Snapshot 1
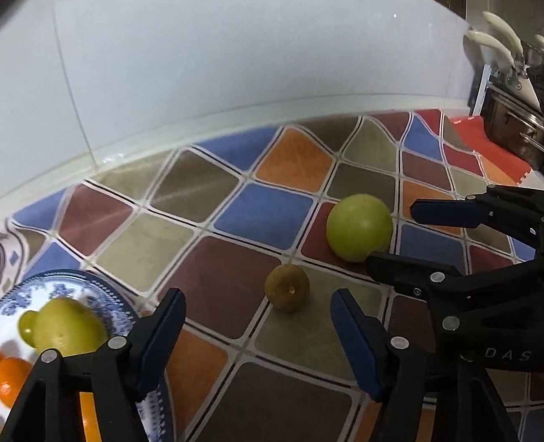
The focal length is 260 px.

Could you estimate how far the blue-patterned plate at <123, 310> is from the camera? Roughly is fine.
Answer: 14cm
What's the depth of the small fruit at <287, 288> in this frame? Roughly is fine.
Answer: 14cm
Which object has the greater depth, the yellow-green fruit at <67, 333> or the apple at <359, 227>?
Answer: the apple
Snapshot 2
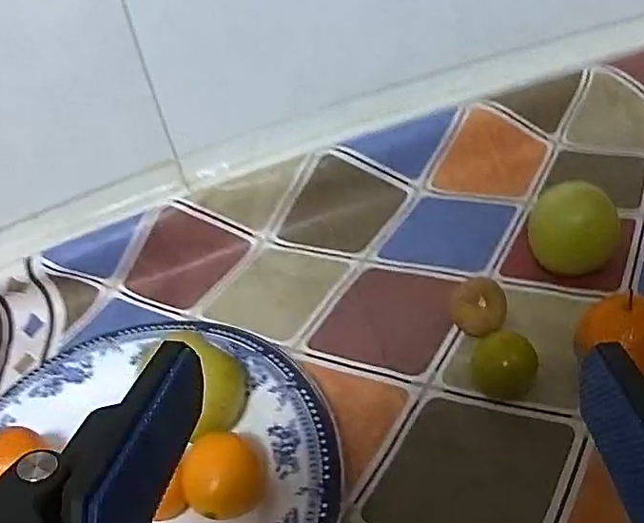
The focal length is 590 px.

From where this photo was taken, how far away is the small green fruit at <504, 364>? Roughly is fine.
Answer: 24cm
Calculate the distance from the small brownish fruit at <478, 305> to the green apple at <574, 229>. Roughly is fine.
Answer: 6cm
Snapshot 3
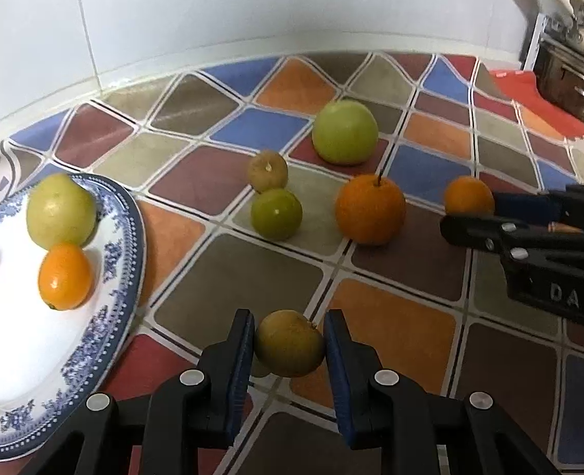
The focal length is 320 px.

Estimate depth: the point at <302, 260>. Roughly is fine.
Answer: 18cm
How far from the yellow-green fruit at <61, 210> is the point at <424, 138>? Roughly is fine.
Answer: 30cm
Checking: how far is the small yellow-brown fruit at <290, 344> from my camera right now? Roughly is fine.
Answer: 10cm
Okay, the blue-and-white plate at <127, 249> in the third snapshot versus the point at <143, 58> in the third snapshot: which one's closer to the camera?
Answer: the blue-and-white plate at <127, 249> in the third snapshot
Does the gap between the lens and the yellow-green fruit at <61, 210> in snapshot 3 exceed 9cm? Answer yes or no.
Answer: yes
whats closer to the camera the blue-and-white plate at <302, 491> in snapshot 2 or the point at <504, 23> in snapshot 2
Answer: the blue-and-white plate at <302, 491> in snapshot 2
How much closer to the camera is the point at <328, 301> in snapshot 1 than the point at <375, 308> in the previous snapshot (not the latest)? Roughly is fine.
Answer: 15cm
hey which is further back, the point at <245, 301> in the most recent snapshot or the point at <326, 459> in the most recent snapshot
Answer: the point at <245, 301> in the most recent snapshot
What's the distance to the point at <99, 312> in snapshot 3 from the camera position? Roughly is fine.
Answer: 14cm
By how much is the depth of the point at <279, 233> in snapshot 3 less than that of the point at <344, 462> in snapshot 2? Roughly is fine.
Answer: 6cm
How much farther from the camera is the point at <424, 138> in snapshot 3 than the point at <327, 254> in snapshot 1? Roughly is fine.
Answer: 8cm
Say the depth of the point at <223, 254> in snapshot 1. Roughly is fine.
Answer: 19cm
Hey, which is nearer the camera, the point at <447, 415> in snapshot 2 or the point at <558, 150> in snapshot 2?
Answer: the point at <447, 415> in snapshot 2
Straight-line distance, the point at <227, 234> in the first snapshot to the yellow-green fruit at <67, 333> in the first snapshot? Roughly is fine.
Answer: 14cm
